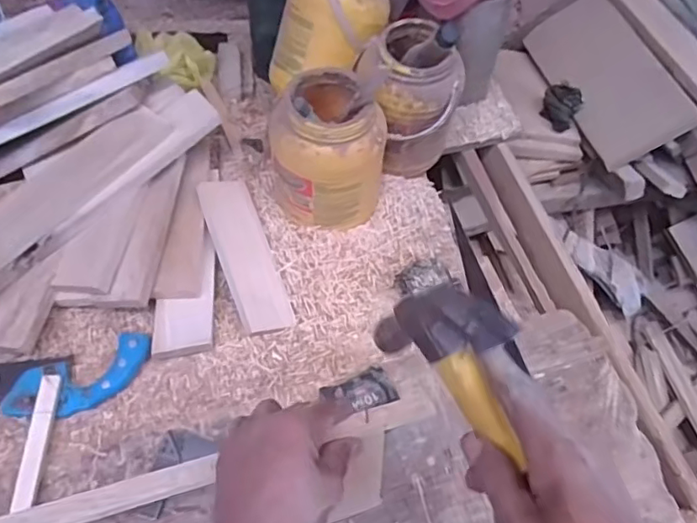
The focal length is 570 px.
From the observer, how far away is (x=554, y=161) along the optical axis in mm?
1258

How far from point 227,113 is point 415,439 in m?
0.58

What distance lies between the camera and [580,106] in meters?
1.21

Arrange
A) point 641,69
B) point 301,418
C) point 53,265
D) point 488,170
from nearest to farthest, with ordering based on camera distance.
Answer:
point 301,418, point 53,265, point 488,170, point 641,69

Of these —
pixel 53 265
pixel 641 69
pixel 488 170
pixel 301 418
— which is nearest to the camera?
pixel 301 418

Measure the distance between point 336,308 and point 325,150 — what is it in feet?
0.74

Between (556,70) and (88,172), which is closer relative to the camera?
(88,172)

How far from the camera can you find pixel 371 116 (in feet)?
2.44

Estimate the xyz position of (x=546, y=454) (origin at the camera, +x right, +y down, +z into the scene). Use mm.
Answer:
(111, 108, 322)

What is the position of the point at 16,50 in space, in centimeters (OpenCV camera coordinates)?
(-44.1, -28.0, 76.3)

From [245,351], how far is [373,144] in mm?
325

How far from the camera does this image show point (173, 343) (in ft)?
2.46

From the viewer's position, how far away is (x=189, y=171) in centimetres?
86.0

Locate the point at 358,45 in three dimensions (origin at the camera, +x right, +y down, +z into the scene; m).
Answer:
(0.015, -0.322, 0.857)

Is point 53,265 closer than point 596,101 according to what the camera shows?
Yes

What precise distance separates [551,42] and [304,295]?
0.92 meters

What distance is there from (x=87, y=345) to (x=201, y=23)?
0.69m

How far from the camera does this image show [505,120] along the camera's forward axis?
1023 mm

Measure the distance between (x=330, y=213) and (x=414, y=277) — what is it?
6.00 inches

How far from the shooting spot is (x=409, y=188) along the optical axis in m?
0.94

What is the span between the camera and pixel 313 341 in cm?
78.2

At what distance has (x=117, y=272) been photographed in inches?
28.81

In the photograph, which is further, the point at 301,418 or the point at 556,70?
the point at 556,70
